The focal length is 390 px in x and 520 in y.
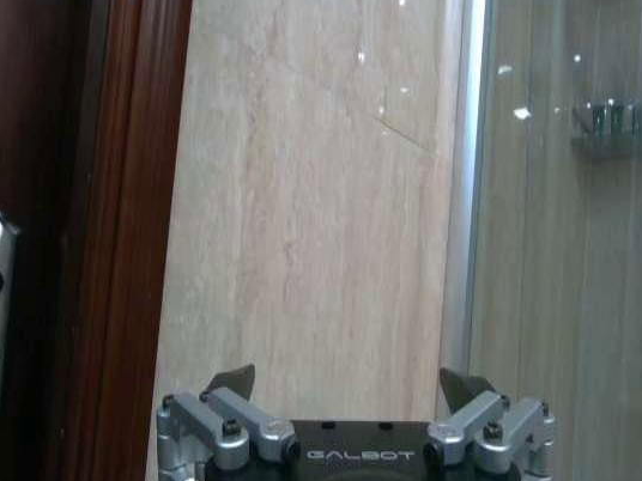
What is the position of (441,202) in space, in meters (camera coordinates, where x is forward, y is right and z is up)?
(0.651, 0.203, 0.047)

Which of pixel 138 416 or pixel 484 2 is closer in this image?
pixel 138 416

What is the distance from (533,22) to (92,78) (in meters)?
0.658

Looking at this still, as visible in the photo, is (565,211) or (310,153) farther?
(565,211)

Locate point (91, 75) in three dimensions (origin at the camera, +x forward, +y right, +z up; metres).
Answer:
(0.335, -0.194, 0.105)

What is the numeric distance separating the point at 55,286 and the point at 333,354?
29.9 cm

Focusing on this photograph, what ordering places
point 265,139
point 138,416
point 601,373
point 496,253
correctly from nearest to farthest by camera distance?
point 138,416
point 265,139
point 601,373
point 496,253

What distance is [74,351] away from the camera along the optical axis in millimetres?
309

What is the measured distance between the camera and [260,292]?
424 millimetres

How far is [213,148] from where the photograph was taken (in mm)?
391

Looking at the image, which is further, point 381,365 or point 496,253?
point 496,253

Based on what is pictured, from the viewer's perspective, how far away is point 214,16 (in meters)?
0.393

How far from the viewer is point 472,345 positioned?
640 mm

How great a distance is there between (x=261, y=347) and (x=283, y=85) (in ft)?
0.726

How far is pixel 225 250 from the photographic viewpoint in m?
0.398

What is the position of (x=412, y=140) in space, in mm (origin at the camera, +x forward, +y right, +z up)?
(600, 142, 116)

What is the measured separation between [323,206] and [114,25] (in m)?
0.255

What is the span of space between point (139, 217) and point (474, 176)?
537mm

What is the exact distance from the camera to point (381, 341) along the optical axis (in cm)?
55.1

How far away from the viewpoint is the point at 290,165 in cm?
45.0

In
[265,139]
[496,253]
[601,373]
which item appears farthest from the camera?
[496,253]

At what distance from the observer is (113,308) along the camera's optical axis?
0.317m

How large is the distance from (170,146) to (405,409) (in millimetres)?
438
